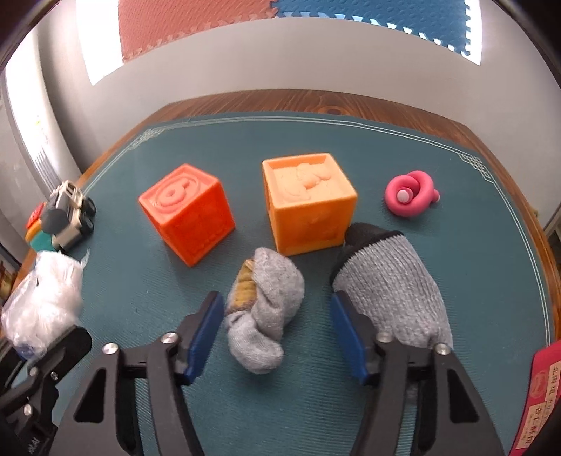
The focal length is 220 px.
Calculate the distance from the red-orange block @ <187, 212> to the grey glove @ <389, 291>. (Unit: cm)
~13.1 cm

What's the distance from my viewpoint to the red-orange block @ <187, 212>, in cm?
~13.7 cm

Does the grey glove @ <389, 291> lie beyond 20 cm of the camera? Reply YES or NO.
NO

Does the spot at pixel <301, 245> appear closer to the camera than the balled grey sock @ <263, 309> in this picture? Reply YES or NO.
NO

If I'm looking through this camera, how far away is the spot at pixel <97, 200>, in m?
~0.252 m

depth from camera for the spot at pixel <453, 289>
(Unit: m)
~0.132 m

